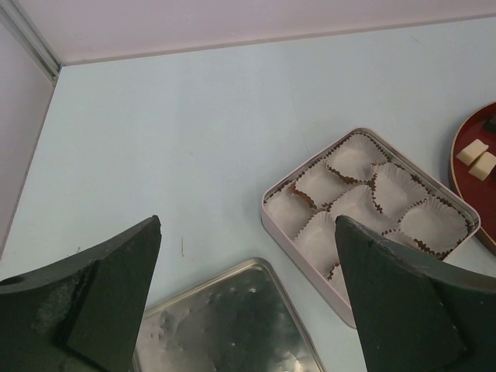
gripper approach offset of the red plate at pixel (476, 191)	0.16 metres
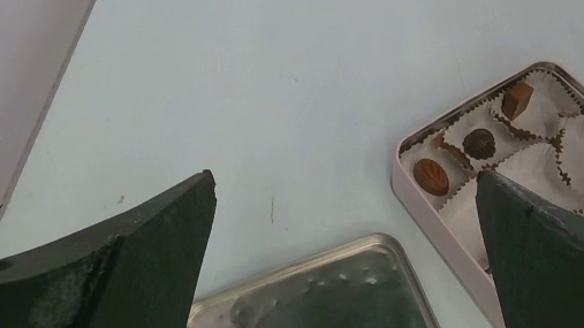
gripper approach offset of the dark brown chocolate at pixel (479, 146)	0.16 metres
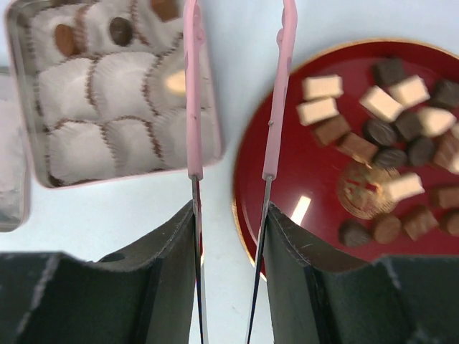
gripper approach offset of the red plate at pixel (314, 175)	0.11 metres
